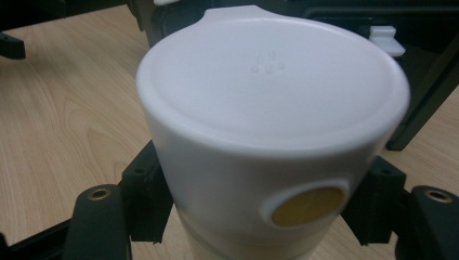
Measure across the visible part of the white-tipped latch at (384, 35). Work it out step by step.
True size ≈ 2.0 cm
Edges: (371, 26), (404, 50)
Size in the image = sqrt((404 - 371)^2 + (50 - 26)^2) = 41 px
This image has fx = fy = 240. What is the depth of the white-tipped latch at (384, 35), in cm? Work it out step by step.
Depth = focal length * true size / size in the image = 240 * 2.0 / 41 = 11.7 cm
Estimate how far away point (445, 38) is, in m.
0.125
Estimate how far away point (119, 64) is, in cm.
30.1
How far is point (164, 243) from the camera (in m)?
0.144
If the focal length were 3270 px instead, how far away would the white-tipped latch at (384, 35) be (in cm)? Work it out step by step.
Depth = focal length * true size / size in the image = 3270 * 2.0 / 41 = 159.5 cm
